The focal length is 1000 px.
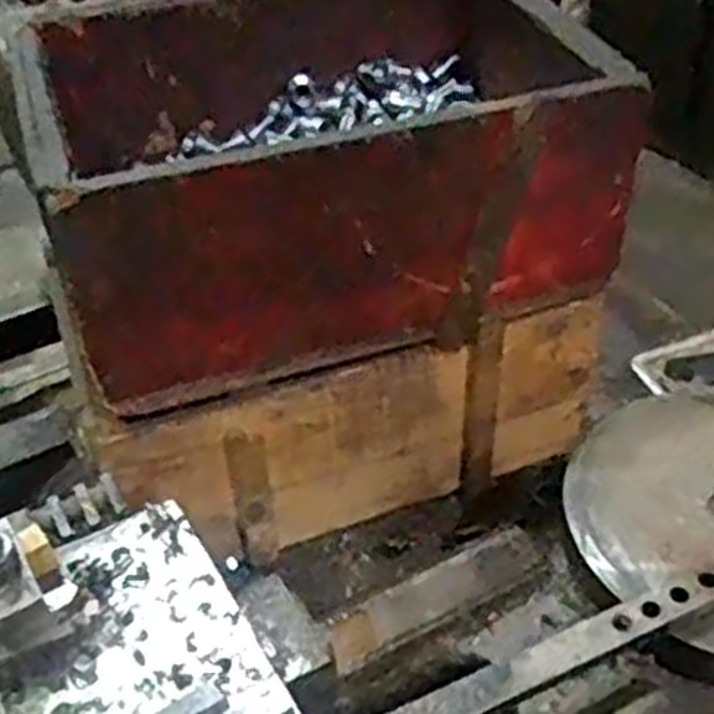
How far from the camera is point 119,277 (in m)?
0.540

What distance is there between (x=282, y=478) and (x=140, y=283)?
0.625 feet

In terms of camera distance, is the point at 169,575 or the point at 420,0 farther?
the point at 420,0

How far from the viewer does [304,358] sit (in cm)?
62.3

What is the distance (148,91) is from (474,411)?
324mm

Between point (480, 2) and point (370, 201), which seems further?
point (480, 2)

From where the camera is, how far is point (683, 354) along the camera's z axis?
82.5 cm

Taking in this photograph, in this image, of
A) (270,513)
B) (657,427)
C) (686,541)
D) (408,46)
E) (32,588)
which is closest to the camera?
(32,588)

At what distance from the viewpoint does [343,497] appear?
0.710 meters

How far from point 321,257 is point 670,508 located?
244 mm

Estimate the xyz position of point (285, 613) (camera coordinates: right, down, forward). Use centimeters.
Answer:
(-3.8, 13.6, 53.1)

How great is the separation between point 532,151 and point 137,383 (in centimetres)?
26.9

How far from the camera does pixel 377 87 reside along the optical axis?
753 millimetres

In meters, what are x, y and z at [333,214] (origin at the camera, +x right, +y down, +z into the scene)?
(-0.013, -0.080, 0.562)

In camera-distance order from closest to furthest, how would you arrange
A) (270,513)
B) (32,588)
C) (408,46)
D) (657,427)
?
(32,588), (657,427), (270,513), (408,46)

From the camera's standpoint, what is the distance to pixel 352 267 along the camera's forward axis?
0.591 m

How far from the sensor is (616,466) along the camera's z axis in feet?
1.941

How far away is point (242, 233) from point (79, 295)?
0.094 metres

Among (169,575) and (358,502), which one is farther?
(358,502)

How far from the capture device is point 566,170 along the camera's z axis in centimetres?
61.2

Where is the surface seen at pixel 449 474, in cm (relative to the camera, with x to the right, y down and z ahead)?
(7.0, 8.9, 75.8)

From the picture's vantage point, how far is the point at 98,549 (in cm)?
49.4

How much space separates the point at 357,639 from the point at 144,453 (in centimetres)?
17.7
